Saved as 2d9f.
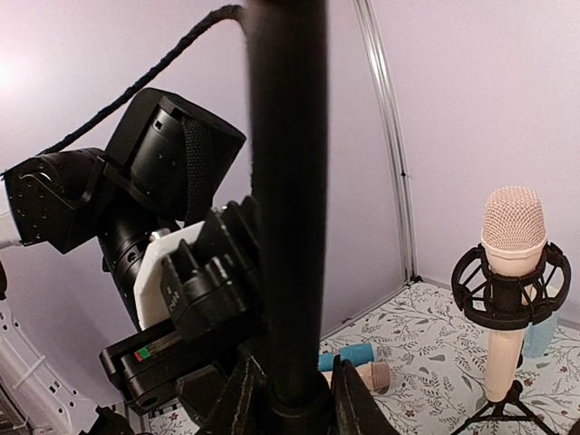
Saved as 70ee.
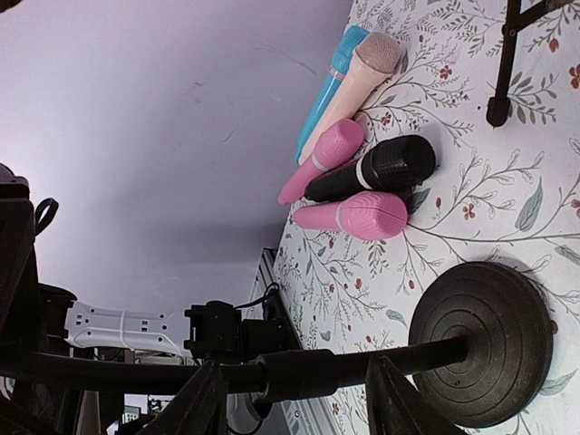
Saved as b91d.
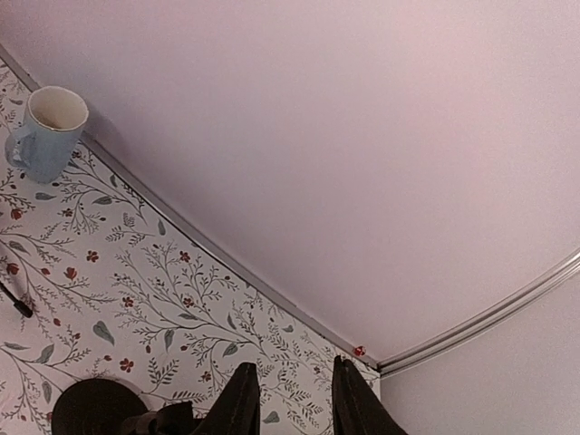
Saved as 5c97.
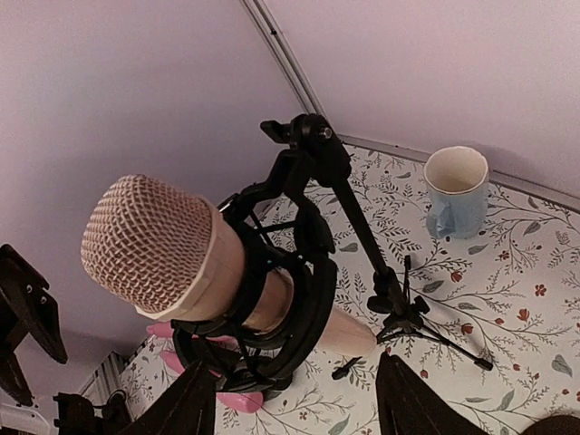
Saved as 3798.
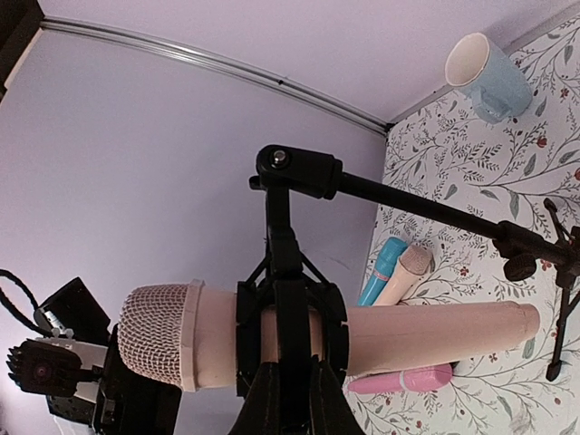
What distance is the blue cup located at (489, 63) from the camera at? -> 27.3 cm.
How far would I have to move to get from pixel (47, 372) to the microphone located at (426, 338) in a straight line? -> Estimated: 23.9 cm.
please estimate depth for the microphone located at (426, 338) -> Looks like 13.0 cm.
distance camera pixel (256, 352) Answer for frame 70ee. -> Pixel (256, 352) sits about 42.6 cm away.
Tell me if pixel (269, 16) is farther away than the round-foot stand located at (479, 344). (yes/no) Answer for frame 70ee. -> Yes.
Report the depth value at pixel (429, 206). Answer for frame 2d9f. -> Close to 71.1 cm.
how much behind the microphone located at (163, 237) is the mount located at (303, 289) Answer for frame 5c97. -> Just about 4.0 cm.
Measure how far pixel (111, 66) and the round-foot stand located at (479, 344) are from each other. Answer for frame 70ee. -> Estimated: 60.2 cm.
